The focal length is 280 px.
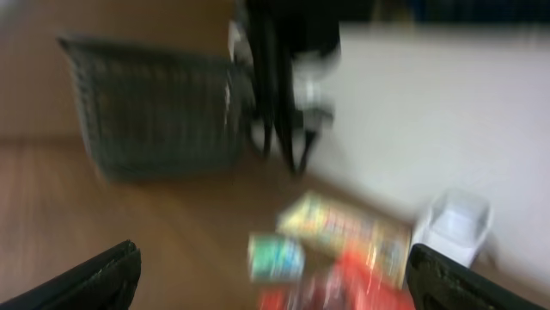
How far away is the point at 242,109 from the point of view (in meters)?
0.444

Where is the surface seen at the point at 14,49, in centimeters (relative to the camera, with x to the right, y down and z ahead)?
(-61.9, -25.0, 66.4)

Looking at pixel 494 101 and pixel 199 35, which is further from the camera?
pixel 199 35

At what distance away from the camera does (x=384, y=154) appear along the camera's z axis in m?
0.681

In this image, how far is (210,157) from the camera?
2.268ft

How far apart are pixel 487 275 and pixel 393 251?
0.485 ft

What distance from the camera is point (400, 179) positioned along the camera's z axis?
2.159 feet

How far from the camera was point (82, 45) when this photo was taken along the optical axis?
0.480 m

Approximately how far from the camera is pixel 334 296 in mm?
309

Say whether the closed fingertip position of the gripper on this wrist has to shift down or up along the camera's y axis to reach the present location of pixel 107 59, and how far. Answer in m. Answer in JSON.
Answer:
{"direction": "up", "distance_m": 0.206}

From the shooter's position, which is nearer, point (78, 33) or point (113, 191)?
point (113, 191)

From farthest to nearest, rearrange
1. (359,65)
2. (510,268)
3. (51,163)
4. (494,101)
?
1. (359,65)
2. (51,163)
3. (494,101)
4. (510,268)

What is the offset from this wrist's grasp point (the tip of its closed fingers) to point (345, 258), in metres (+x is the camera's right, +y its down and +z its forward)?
(0.093, 0.098, 0.258)

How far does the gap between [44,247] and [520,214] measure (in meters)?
0.766

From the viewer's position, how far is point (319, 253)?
1.430 ft

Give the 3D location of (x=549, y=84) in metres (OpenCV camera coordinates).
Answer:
(0.457, -0.114, 0.457)

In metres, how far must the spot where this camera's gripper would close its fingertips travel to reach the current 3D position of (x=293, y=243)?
0.373

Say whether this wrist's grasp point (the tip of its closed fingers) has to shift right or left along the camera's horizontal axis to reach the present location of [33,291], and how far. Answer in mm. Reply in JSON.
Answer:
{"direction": "left", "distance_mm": 52}

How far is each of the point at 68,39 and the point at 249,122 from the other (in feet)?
1.143

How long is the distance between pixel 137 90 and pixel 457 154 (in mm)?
654

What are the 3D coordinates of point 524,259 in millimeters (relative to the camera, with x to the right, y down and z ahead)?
(458, 192, 502)

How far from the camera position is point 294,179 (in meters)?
0.689

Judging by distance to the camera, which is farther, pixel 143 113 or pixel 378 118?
pixel 378 118

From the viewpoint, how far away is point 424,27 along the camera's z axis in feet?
1.902

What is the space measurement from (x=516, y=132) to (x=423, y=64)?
0.214 meters

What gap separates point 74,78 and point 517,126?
803 millimetres

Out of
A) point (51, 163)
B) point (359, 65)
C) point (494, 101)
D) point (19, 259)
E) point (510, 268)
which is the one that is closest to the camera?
point (19, 259)
